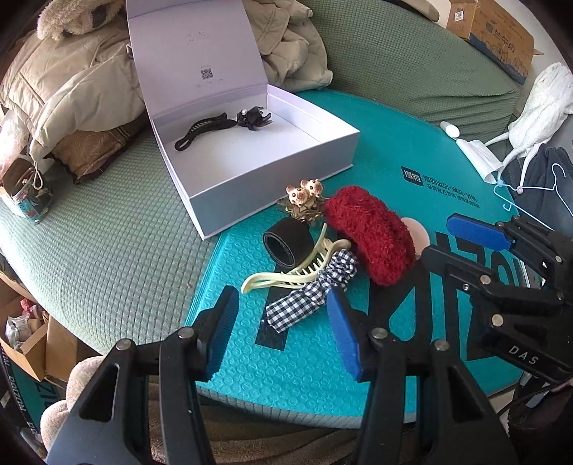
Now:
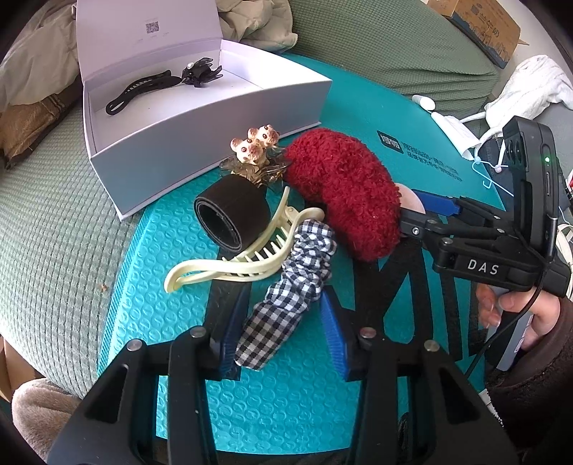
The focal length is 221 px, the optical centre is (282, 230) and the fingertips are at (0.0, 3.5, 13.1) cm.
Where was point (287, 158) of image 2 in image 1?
[328, 207]
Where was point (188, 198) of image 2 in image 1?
[254, 226]
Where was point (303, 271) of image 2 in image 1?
[330, 280]
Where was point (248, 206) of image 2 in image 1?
[300, 238]
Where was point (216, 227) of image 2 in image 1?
[277, 251]
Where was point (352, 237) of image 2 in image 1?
[369, 264]
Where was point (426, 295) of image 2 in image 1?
[428, 302]
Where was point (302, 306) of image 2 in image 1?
[321, 301]
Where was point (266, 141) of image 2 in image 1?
[312, 191]
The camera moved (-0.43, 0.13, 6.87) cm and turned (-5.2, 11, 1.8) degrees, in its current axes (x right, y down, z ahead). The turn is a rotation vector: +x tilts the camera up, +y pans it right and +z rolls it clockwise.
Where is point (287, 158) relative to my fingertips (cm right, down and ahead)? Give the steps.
Same point in image 1: (328, 207)
Lens distortion: too large to triangulate
Depth by eye ≈ 14.9 cm
Right of the camera ≈ 0.3 cm
Down from the camera ≈ -5.1 cm
Offset = (right, down, depth) - fingertips = (0.3, -5.1, 14.9) - (0.0, 3.5, 13.1) = (0.3, -8.6, 1.8) cm
Between the fingers? no
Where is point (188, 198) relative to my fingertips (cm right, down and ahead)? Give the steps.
Same point in image 1: (254, 226)
Lens distortion: too large to triangulate
Depth by eye ≈ 15.1 cm
Right of the camera ≈ -7.0 cm
Down from the camera ≈ -2.4 cm
Offset = (right, down, depth) - fingertips = (-7.0, -2.4, 15.1) - (0.0, 3.5, 13.1) = (-7.0, -5.9, 2.0) cm
Between the fingers? no
